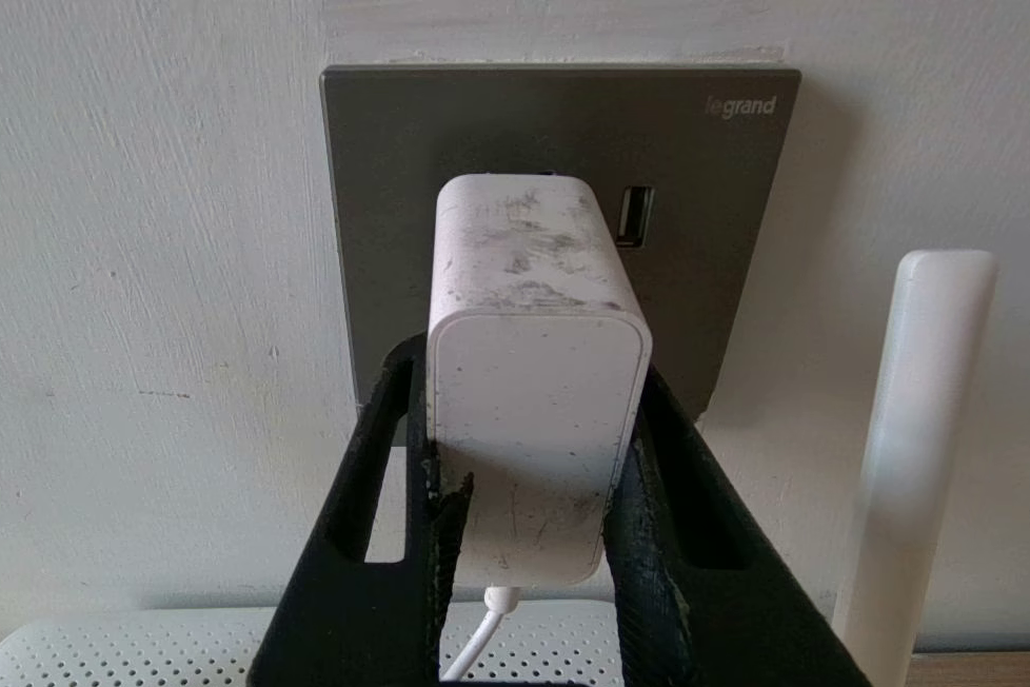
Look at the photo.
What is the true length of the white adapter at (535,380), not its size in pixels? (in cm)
7.2 cm
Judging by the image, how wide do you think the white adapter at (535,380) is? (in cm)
3.0 cm
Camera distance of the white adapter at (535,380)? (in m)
0.094 m
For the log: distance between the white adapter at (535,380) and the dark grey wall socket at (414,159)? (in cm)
5.8 cm
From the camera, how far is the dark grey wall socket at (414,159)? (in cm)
12.9 cm
